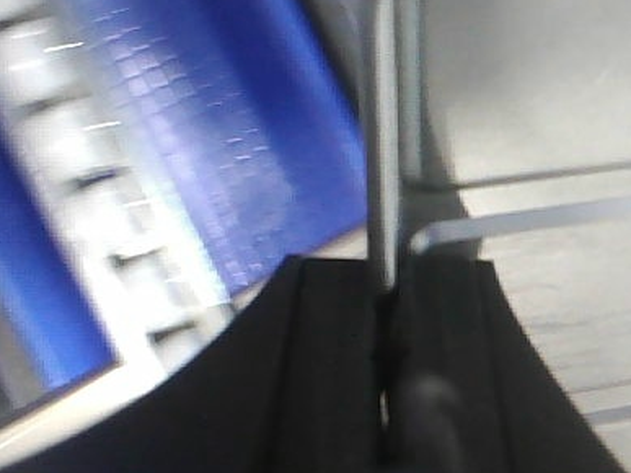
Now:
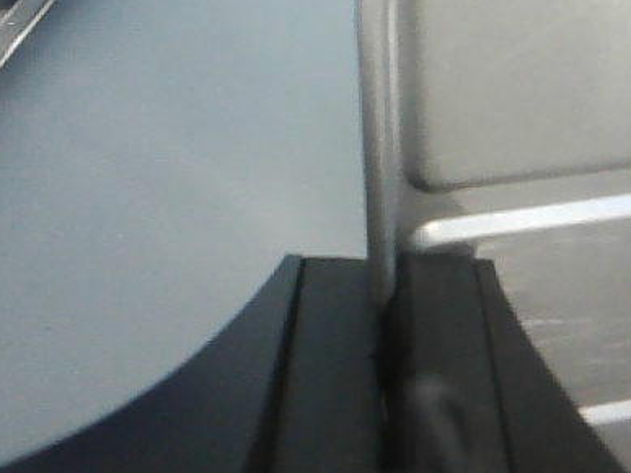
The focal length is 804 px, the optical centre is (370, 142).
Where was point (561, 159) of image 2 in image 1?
[561, 161]
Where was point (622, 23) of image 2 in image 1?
[621, 27]
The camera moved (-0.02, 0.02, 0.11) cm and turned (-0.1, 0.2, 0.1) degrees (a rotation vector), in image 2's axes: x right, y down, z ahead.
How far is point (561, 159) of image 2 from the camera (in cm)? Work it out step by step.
Match in image 1: (561, 161)
Lens distortion: small
Without the rotation = (561, 161) rotated by (0.1, -0.2, -0.1) degrees = (558, 159)
Parallax in x = 558 - 561 = -3 px, too small to triangulate
Depth ≈ 13.5 cm
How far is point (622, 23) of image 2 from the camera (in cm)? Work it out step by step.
Match in image 1: (621, 27)
Lens distortion: small
Without the rotation = (621, 27) rotated by (0.1, -0.2, -0.1) degrees = (618, 25)
Parallax in x = 618 - 622 = -4 px, too small to triangulate
Depth ≈ 13.2 cm
